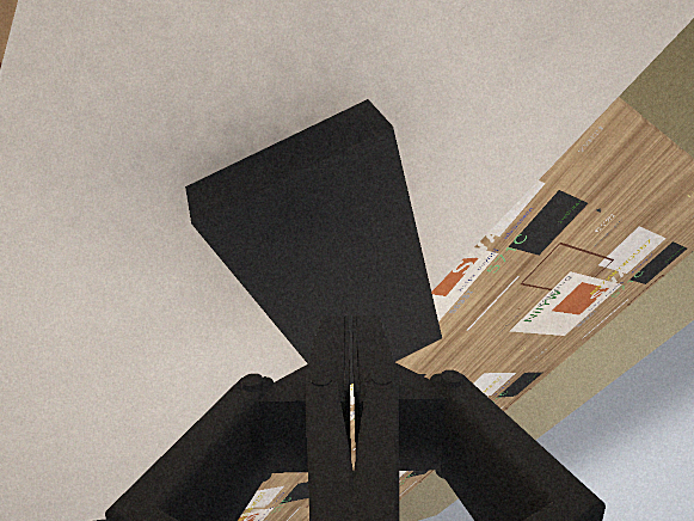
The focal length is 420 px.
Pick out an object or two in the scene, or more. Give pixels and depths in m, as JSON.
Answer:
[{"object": "box", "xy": [324, 232], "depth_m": 0.204}]

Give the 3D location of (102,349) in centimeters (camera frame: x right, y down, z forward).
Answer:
(-14.2, 5.2, 24.7)

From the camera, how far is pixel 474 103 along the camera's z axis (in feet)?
0.721

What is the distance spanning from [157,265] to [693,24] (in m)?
1.868

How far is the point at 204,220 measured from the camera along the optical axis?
17.5 centimetres

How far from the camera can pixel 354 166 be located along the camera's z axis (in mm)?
183

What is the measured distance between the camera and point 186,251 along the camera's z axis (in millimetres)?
220

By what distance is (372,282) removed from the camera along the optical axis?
24.4 cm

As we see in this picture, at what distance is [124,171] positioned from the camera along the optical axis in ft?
0.589

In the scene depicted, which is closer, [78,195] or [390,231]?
[78,195]

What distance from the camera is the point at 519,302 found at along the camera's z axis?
1.308ft

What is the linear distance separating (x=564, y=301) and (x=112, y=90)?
16.85 inches

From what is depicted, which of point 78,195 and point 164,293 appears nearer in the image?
point 78,195

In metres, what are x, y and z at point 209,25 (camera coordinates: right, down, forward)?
(-0.050, -0.086, 0.153)

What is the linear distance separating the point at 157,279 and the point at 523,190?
0.770 ft

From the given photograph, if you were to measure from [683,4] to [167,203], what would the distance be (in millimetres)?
288

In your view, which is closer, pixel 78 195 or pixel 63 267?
pixel 78 195

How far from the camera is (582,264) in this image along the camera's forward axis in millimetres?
391
